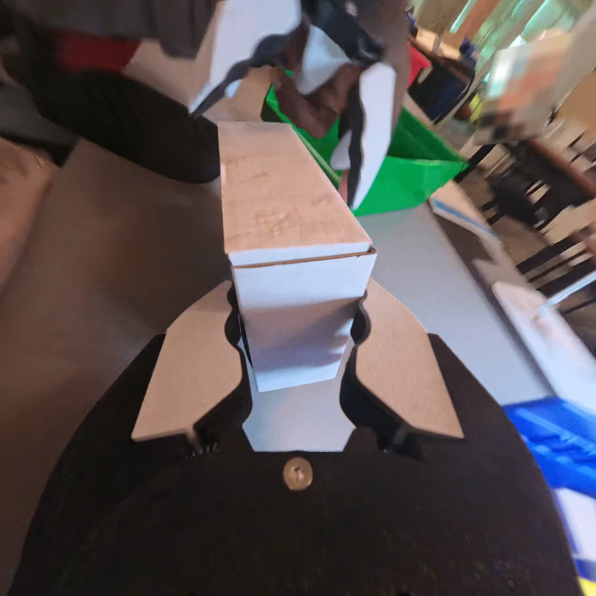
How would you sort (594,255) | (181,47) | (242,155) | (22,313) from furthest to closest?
(594,255) > (181,47) > (22,313) > (242,155)

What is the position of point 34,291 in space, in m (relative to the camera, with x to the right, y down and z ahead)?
(-0.171, -0.004, 0.163)

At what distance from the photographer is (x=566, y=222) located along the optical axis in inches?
88.55

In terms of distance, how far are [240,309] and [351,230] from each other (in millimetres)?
53

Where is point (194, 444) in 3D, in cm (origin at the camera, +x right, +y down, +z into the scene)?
(-2.6, 3.7, 6.3)

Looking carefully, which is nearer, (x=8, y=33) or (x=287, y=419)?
(x=287, y=419)

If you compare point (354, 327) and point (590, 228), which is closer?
point (354, 327)

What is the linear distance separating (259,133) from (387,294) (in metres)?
0.131

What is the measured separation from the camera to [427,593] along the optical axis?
3.7 cm

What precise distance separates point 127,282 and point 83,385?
0.077 metres

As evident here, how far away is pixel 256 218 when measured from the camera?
9.4 centimetres

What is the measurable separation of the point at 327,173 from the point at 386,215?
0.555 ft

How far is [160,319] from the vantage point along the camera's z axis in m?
0.186

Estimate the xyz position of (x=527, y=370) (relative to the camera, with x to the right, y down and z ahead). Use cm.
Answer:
(32.0, 10.0, 34.8)

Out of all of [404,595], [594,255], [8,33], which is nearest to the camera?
[404,595]

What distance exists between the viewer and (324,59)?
179mm

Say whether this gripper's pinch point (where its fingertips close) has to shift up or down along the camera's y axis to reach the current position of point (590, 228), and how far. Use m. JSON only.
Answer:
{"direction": "up", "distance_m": 0.400}

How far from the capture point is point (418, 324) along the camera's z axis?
94 mm

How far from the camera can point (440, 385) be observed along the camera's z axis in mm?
72

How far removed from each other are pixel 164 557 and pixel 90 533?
0.017 metres

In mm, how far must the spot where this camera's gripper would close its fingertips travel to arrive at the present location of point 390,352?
74

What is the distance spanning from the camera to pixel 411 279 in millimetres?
355

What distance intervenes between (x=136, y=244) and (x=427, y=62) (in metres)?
0.956

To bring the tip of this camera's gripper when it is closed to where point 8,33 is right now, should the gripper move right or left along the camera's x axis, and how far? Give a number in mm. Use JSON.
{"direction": "left", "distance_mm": 385}

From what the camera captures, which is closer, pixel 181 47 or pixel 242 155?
pixel 242 155

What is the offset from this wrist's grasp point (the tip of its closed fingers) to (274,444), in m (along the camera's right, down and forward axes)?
(-0.015, 0.109, 0.027)

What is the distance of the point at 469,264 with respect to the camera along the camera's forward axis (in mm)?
463
